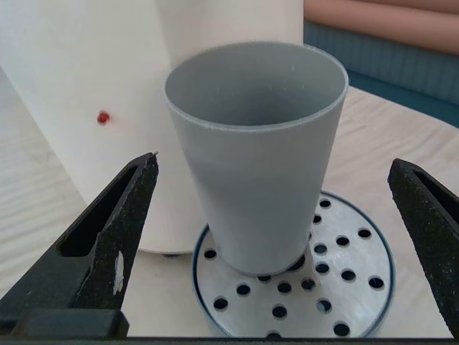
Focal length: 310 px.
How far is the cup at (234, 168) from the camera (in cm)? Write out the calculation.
Real span ≈ 11.1 cm
Endpoints: (215, 242), (267, 41)
Apparent span = √((267 − 215)² + (242 − 41)²) = 208 px
Depth = focal length × real span ÷ apparent span = 310 × 11.1 ÷ 208 = 16.5 cm
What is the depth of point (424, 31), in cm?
90.6
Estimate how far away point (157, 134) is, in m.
0.181
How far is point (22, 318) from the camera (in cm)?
6.4
